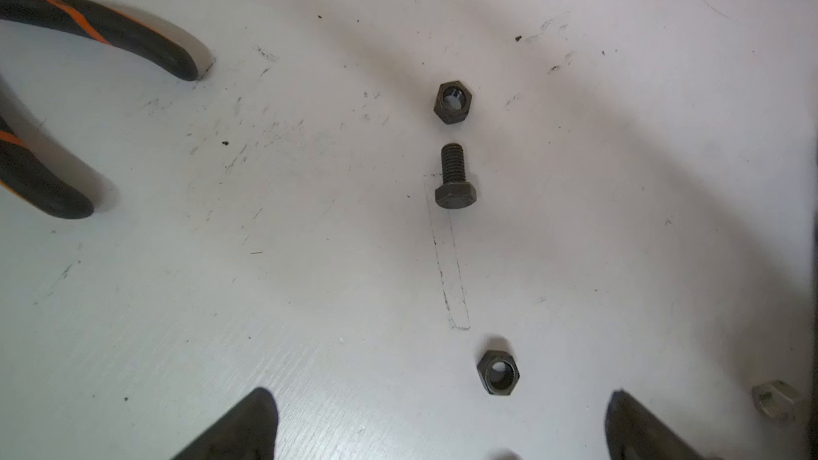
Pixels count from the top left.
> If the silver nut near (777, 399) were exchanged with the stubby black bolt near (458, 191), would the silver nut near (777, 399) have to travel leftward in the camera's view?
Yes
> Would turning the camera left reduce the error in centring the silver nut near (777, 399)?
No
